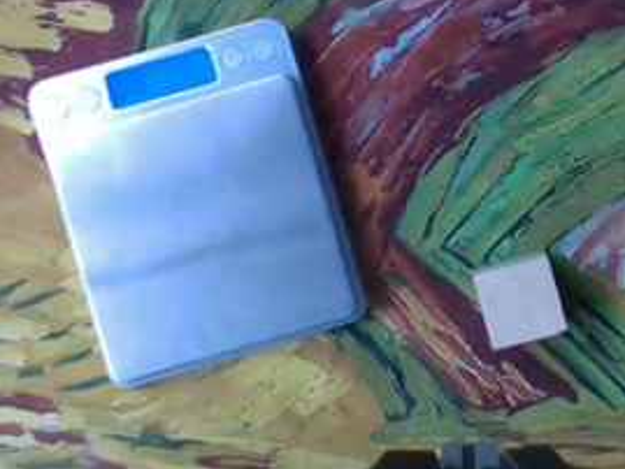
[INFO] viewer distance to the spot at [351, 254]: 421 mm
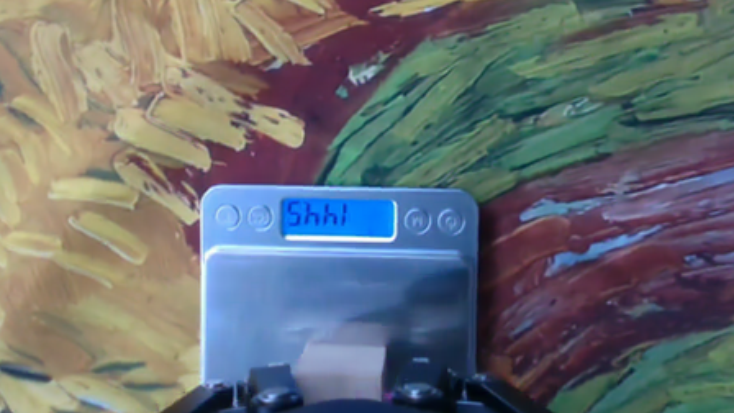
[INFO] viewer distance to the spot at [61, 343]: 301 mm
